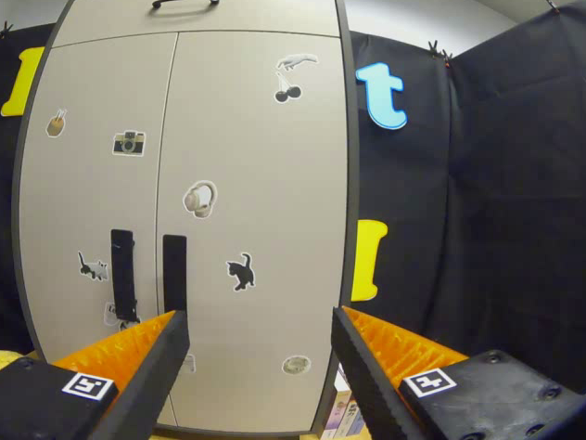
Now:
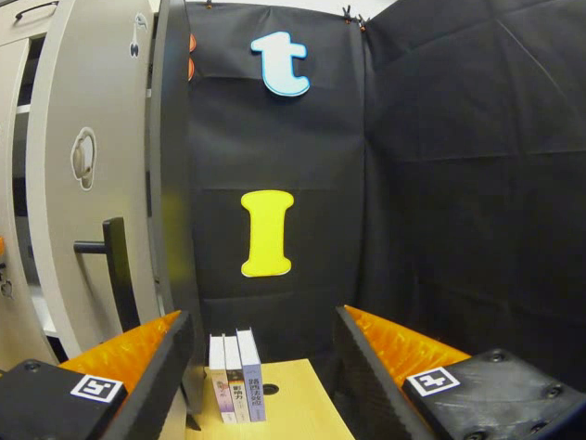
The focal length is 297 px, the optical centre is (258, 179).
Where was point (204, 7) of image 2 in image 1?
hidden
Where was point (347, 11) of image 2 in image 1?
[433, 46]
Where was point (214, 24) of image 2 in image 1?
hidden
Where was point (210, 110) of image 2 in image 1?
hidden
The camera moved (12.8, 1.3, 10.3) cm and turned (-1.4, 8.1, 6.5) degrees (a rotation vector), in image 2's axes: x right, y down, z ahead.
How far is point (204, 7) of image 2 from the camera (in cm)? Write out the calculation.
Same point in image 1: hidden, so can't triangulate
Depth by eye ≈ 72.0 cm
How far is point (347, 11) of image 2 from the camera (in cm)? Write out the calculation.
Same point in image 1: (433, 46)
Lens distortion: too large to triangulate
Depth by eye ≈ 83.6 cm
